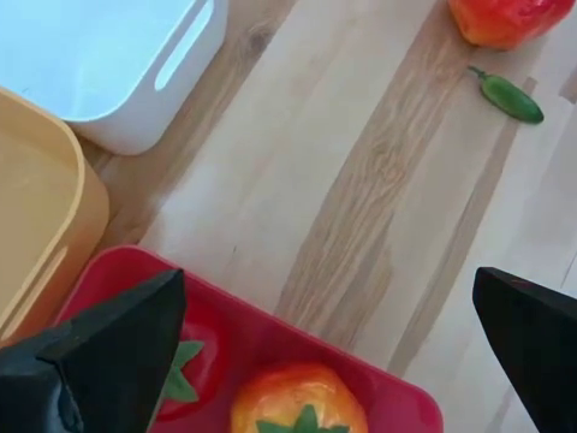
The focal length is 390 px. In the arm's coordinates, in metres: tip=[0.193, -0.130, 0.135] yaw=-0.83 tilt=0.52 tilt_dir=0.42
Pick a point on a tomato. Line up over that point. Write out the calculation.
Tomato: pixel (295, 386)
Where the gripper would land: (271, 281)
Error right in the picture ≈ 0.005 m
Error up in the picture ≈ -0.051 m
Picture right, in the arm's axes = (cos(yaw), sin(yaw)) = (cos(-0.83), sin(-0.83)) = (0.675, -0.738)
Picture up, in the arm's axes = (-sin(yaw), cos(yaw)) = (0.738, 0.675)
Move = error right * picture right + error up * picture up = 0.005 * (0.675, -0.738) + (-0.051) * (0.738, 0.675) = (-0.034, -0.038) m
Goal = tip + move = (0.193, -0.130) + (-0.034, -0.038) = (0.159, -0.168) m
Distance to move = sqrt((-0.034)^2 + (-0.038)^2) = 0.051 m
Already lined up (within 0.02 m)? 0.051 >= 0.02, so no
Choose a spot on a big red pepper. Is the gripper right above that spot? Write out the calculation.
Big red pepper: pixel (498, 23)
Where the gripper would land: (271, 281)
Error right in the picture ≈ 0.142 m
Error up in the picture ≈ 0.166 m
Picture right, in the arm's axes = (cos(yaw), sin(yaw)) = (cos(-0.83), sin(-0.83)) = (0.675, -0.738)
Picture up, in the arm's axes = (-sin(yaw), cos(yaw)) = (0.738, 0.675)
Move = error right * picture right + error up * picture up = 0.142 * (0.675, -0.738) + 0.166 * (0.738, 0.675) = (0.218, 0.007) m
Goal = tip + move = (0.193, -0.130) + (0.218, 0.007) = (0.411, -0.123) m
Distance to move = sqrt(0.218^2 + 0.007^2) = 0.218 m
Lined up (within 0.02 m)? 0.218 >= 0.02, so no
